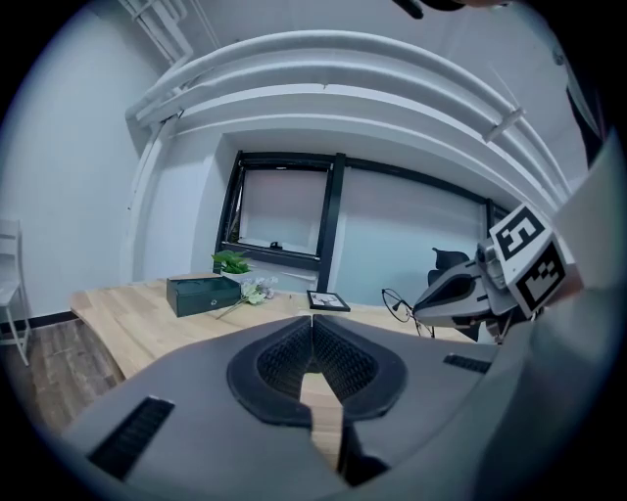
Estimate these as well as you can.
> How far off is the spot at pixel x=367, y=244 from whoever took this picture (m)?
~1.151 m
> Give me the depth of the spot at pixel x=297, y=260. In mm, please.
~1115 mm
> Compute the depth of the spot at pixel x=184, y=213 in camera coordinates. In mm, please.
~901 mm
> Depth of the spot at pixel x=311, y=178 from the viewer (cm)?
~121.1 cm
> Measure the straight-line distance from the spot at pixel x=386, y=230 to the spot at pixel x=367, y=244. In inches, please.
~7.8 in
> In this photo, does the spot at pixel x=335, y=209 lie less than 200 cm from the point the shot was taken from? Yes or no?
yes
